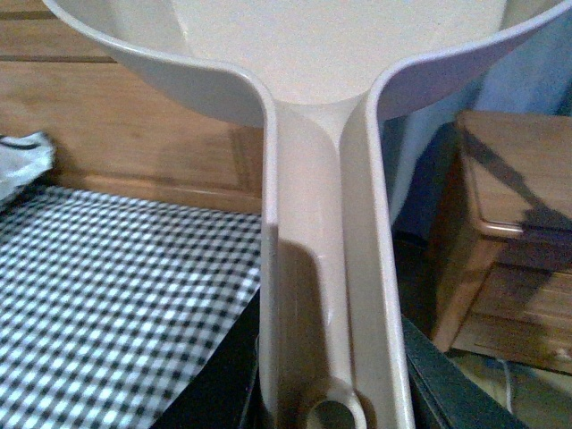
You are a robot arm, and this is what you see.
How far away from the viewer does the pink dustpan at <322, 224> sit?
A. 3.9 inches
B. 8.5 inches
A. 3.9 inches
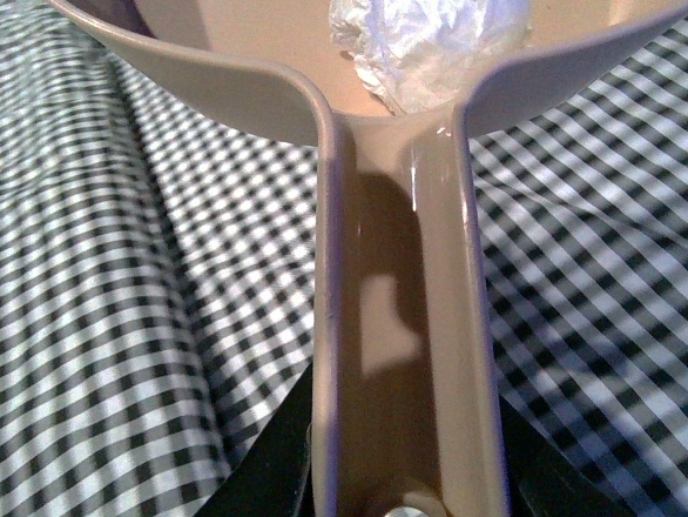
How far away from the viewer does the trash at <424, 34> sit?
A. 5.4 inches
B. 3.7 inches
A. 5.4 inches
